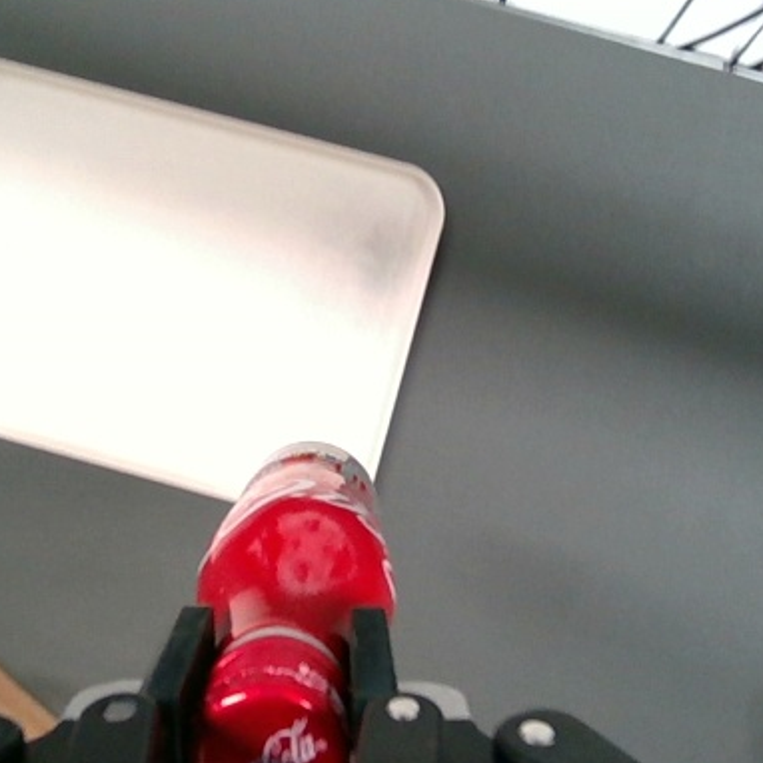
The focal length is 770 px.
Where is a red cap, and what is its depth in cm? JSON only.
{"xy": [272, 750], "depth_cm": 11.7}
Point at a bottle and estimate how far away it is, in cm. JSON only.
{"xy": [298, 556], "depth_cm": 16.1}
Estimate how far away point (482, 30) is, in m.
0.558
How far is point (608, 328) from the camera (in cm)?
56.2
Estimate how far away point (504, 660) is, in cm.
57.2
